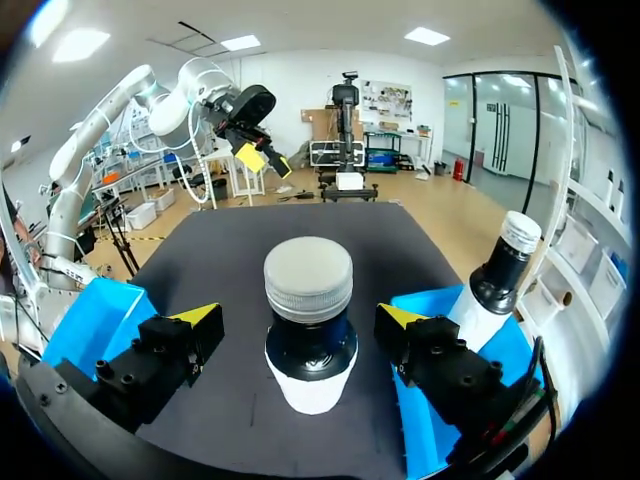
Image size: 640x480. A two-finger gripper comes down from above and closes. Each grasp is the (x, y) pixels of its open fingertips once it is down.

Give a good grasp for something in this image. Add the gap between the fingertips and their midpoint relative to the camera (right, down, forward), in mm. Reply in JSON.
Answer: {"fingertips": [[249, 316], [370, 310]], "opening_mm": 61, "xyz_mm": [1, 40, 99]}

